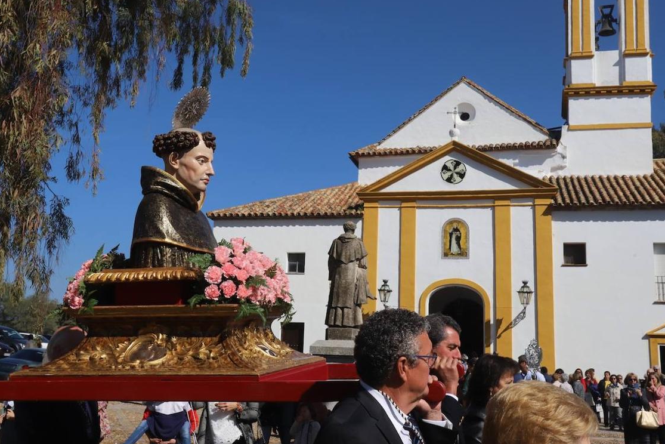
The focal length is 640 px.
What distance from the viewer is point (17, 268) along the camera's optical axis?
8.98 m

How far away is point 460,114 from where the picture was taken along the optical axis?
83.8 ft

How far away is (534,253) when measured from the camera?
21021 millimetres

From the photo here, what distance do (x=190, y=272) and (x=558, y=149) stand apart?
22.6 m

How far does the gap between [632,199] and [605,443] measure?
964 centimetres

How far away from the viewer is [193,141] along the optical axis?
3.39 m

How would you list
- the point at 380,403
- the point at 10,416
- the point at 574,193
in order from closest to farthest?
the point at 380,403 < the point at 10,416 < the point at 574,193

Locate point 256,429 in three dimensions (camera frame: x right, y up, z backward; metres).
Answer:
(-0.64, -1.76, -5.47)

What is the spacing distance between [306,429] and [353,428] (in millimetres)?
4469

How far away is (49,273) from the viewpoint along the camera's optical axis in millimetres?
9392

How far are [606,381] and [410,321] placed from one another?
18128 mm

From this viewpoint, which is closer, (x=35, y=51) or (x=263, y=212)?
(x=35, y=51)

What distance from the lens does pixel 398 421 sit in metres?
2.23

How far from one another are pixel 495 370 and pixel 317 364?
0.98m

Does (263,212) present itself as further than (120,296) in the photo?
Yes

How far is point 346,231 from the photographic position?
1108cm

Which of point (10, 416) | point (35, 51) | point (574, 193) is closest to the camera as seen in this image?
point (10, 416)

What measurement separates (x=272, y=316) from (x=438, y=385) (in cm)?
100

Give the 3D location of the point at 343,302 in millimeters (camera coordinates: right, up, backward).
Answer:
(191, -1344, -10734)

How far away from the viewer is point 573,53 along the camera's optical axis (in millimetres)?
24258

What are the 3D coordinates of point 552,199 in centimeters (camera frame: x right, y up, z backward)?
(735, 77, -2128)

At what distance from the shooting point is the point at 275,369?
9.04 feet

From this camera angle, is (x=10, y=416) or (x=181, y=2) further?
(x=181, y=2)
